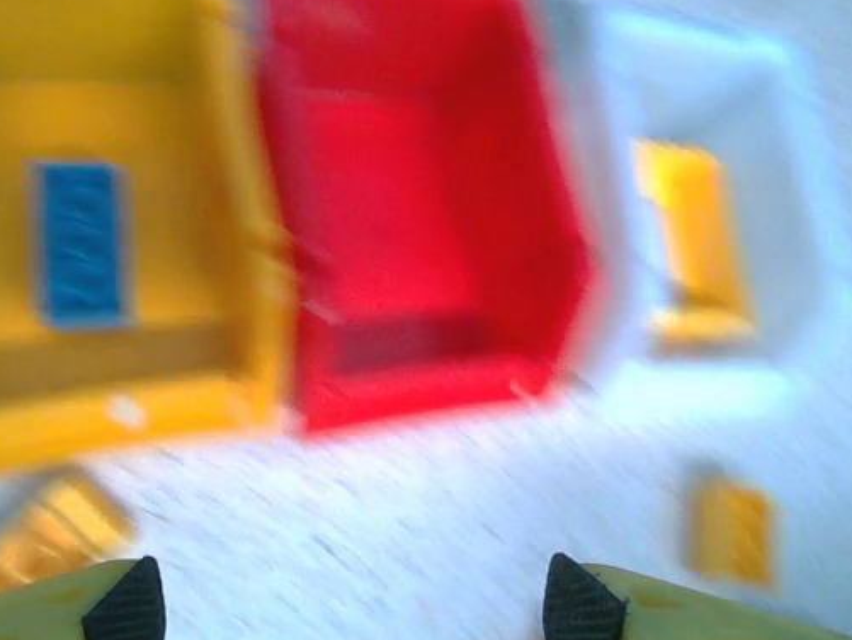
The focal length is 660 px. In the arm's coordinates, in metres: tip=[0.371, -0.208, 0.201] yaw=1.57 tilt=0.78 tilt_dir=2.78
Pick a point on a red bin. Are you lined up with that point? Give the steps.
Red bin: at (415, 201)
Spot straight below the gripper: (205, 547)
Offset right in the picture ≈ 0.093 m
Offset up in the picture ≈ 0.164 m
Picture right, in the arm's axes = (cos(yaw), sin(yaw)) = (cos(1.57), sin(1.57)) = (0.001, 1.000)
Picture up, in the arm's axes = (-sin(yaw), cos(yaw)) = (-1.000, 0.001)
Move = offset right * picture right + offset up * picture up = 0.093 * (0.001, 1.000) + 0.164 * (-1.000, 0.001) = (-0.164, 0.093) m
New position = tip + move = (0.371, -0.208) + (-0.164, 0.093) = (0.207, -0.115) m
Distance to move = sqrt((-0.164)^2 + 0.093^2) = 0.189 m
Lined up (within 0.02 m)? 0.189 >= 0.02, so no
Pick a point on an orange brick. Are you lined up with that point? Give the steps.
Orange brick: at (691, 235)
Spot straight below the gripper: (205, 547)
Offset right in the picture ≈ 0.252 m
Offset up in the picture ≈ 0.163 m
Picture right, in the arm's axes = (cos(yaw), sin(yaw)) = (cos(1.57), sin(1.57)) = (0.001, 1.000)
Picture up, in the arm's axes = (-sin(yaw), cos(yaw)) = (-1.000, 0.001)
Move = offset right * picture right + offset up * picture up = 0.252 * (0.001, 1.000) + 0.163 * (-1.000, 0.001) = (-0.163, 0.252) m
New position = tip + move = (0.371, -0.208) + (-0.163, 0.252) = (0.208, 0.044) m
Distance to move = sqrt((-0.163)^2 + 0.252^2) = 0.300 m
Lined up (within 0.02 m)? 0.300 >= 0.02, so no
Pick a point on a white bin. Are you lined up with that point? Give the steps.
White bin: at (781, 201)
Spot straight below the gripper: (205, 547)
Offset right in the picture ≈ 0.267 m
Offset up in the picture ≈ 0.165 m
Picture right, in the arm's axes = (cos(yaw), sin(yaw)) = (cos(1.57), sin(1.57)) = (0.001, 1.000)
Picture up, in the arm's axes = (-sin(yaw), cos(yaw)) = (-1.000, 0.001)
Move = offset right * picture right + offset up * picture up = 0.267 * (0.001, 1.000) + 0.165 * (-1.000, 0.001) = (-0.165, 0.267) m
New position = tip + move = (0.371, -0.208) + (-0.165, 0.267) = (0.206, 0.059) m
Distance to move = sqrt((-0.165)^2 + 0.267^2) = 0.314 m
Lined up (within 0.02 m)? 0.314 >= 0.02, so no
